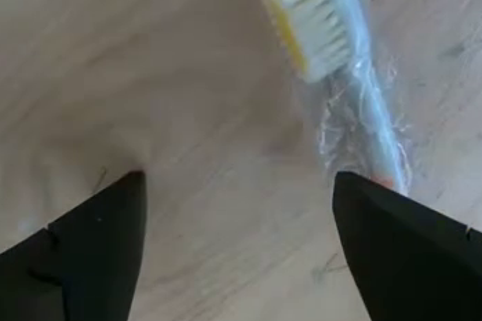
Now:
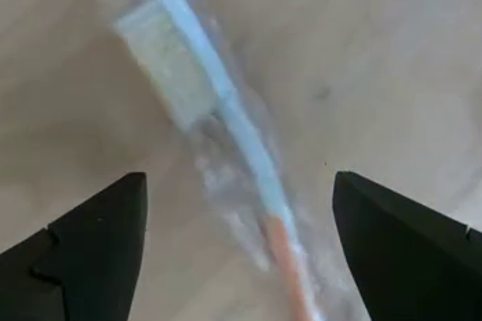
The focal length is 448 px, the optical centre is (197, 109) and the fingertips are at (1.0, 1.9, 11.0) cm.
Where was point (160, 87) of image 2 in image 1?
[289, 36]
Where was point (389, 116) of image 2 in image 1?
out of view
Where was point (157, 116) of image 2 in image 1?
[282, 68]
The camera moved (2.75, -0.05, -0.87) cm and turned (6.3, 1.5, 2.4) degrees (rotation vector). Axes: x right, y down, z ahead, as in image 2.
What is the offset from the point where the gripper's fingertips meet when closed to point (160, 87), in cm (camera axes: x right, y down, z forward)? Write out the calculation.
Same point in image 1: (289, 36)
Lens distortion: small
Without the rotation = (289, 36) rotated by (-6.3, -1.5, -2.4) degrees = (274, 83)
Parallax in x = 274 - 160 = 114 px
Pixels from centre = 274 - 197 = 77 px
Depth = (focal length * move right - pixels from centre * move ahead) / parallax = (448 * 2.75 - 77 * (-0.87)) / 114 = (1232 - (-66.99)) / 114 = 1298.99 / 114 = 11.4 cm
Right of the camera = (x - centre x) * depth / focal length = (160 - 197) * 11.4 / 448 = -0.9 cm
Down from the camera = (y - centre y) * depth / focal length = (87 - 109) * 11.4 / 448 = -0.6 cm
Offset = (right, down, depth) - fingertips = (-0.9, -0.6, 11.4) - (1.0, 1.9, 11.0) = (-1.9, -2.5, 0.4) cm
Between the fingers? no
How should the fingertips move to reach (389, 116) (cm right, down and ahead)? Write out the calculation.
Same point in image 1: out of view, so can't triangulate
Depth: about 13.3 cm
Right of the camera = (x - centre x) * depth / focal length = (389 - 197) * 13.3 / 448 = 5.7 cm
Down from the camera = (y - centre y) * depth / focal length = (116 - 109) * 13.3 / 448 = 0.2 cm
Offset = (right, down, depth) - fingertips = (5.7, 0.2, 13.3) - (1.0, 1.9, 11.0) = (4.7, -1.7, 2.3) cm
Between the fingers? no
